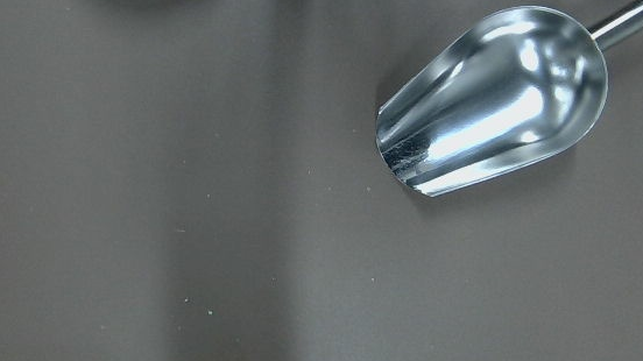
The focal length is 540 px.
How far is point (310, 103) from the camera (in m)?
0.39
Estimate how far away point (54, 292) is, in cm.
39.4
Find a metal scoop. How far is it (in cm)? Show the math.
Location: (515, 90)
Opposite edges: (504, 11), (556, 153)
Size in pixels = √((556 - 504)² + (153 - 11)²) = 151 px
Physical size ≈ 9.9 cm
Depth = focal length × physical size / size in pixels = 540 × 9.9 / 151 = 35.4 cm
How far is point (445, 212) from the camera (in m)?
0.38
